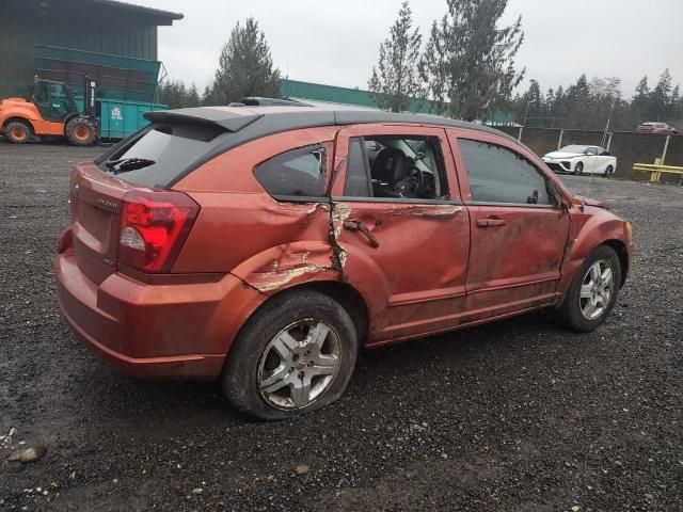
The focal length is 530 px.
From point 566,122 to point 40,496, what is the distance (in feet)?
127

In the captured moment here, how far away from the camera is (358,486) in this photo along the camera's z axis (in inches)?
92.7

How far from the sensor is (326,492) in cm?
231

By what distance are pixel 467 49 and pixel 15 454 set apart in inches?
1086

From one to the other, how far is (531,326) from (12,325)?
396cm

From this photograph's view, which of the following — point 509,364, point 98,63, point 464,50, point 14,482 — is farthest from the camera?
point 464,50

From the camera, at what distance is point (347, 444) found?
2.65 m

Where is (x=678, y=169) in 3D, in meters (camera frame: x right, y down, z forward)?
(14.34, -3.70, 22.66)

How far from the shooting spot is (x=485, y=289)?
3.48m

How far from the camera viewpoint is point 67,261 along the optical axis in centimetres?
303

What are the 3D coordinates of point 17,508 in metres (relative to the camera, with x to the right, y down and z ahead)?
(-1.28, 0.99, 2.10)

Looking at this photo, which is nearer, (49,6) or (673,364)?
(673,364)

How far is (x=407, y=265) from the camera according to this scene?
3.02 metres

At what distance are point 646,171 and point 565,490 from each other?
25827mm

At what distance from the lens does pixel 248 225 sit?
8.07ft

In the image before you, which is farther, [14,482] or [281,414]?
[281,414]

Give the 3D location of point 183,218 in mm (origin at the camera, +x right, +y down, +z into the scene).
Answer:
(-689, -165, 2312)

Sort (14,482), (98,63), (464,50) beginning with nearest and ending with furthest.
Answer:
(14,482)
(98,63)
(464,50)

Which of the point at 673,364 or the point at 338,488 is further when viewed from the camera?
the point at 673,364

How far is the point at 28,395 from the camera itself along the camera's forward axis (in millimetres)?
2887

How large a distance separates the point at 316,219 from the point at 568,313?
255 centimetres

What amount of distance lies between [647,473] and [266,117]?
259 centimetres

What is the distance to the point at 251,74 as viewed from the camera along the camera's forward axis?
93.9ft
